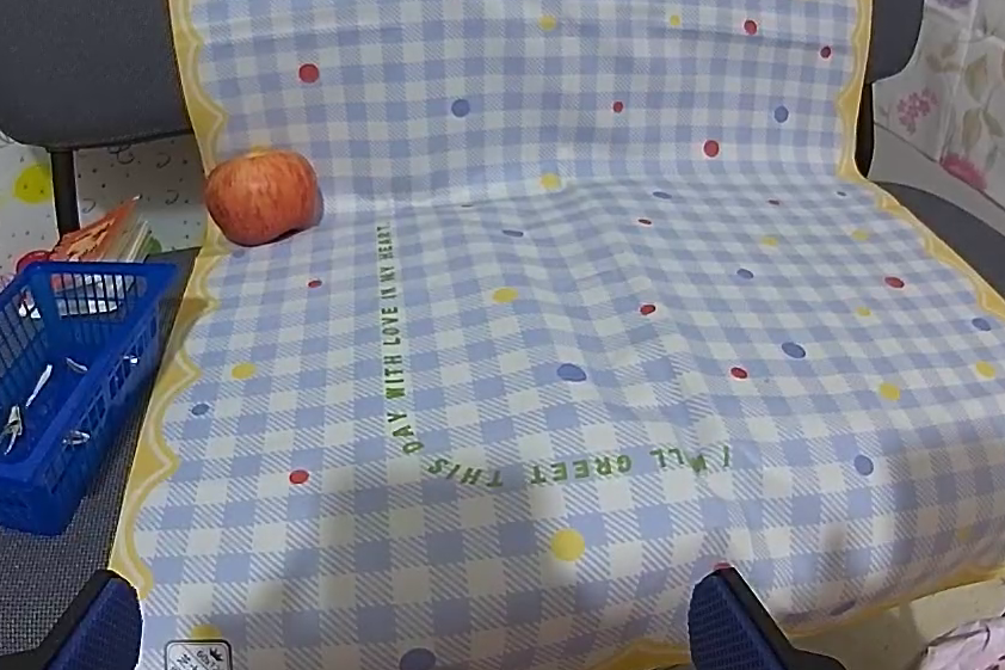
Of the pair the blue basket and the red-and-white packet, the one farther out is the red-and-white packet.
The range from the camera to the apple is 49.5 cm.
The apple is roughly 8.3 cm across.
